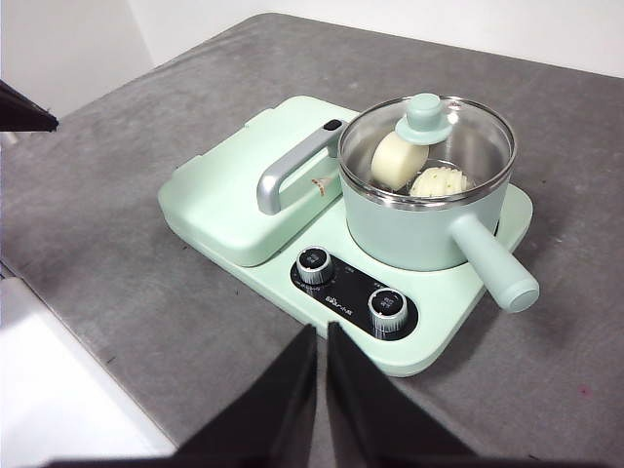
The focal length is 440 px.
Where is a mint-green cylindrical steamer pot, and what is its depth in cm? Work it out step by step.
Location: (412, 233)
Edge pixels: (347, 222), (503, 198)
Span in the image = sqrt((503 - 347)^2 + (222 - 198)^2) = 158 px
Actual span ≈ 14.2 cm
Depth = focal length * actual span / span in the image = 440 * 14.2 / 158 = 39.5 cm
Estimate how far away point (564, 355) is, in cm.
39.5
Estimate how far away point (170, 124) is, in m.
0.772
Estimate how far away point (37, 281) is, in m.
0.549
